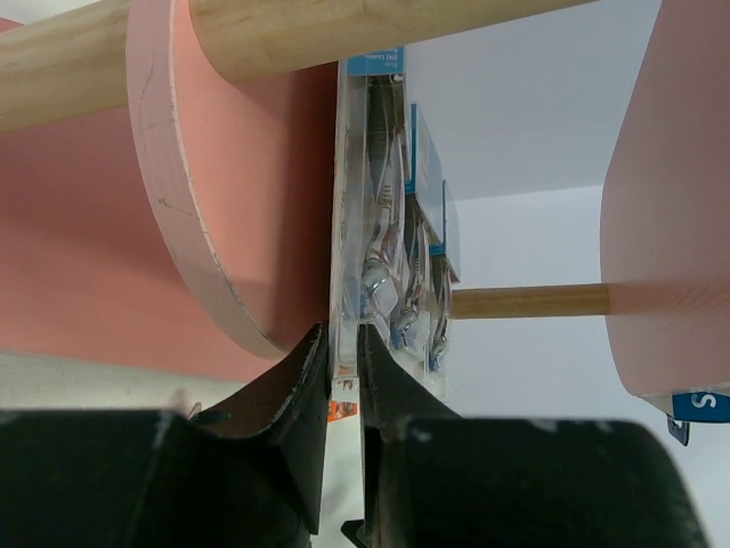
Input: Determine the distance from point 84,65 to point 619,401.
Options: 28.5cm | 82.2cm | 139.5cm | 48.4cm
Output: 82.2cm
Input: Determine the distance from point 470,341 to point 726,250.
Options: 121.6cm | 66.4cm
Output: 66.4cm
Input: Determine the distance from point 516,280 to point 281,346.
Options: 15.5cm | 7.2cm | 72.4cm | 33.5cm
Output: 72.4cm
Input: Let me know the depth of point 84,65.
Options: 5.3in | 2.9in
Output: 5.3in
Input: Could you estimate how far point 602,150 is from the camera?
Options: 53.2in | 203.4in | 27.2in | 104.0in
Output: 27.2in
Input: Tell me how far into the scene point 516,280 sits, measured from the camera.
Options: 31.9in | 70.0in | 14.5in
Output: 31.9in
